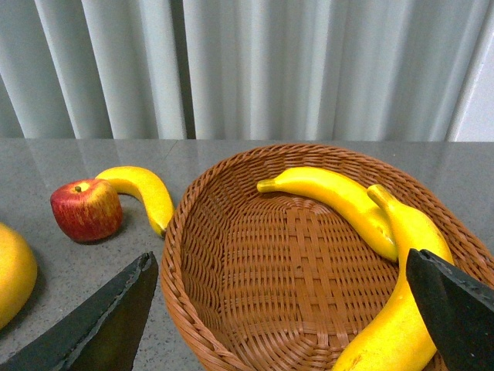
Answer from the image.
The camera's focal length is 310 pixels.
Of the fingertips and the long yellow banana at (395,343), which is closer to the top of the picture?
the fingertips
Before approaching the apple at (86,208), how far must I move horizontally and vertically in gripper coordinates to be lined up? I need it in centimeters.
left by 17.6 centimeters and down by 10.7 centimeters
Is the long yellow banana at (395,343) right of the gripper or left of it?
right
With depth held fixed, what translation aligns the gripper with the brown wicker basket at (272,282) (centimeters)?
right by 1.4 centimeters and down by 14.4 centimeters
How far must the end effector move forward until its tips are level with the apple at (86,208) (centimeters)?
19.0 centimeters
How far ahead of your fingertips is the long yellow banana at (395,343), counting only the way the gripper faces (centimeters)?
3.6 centimeters
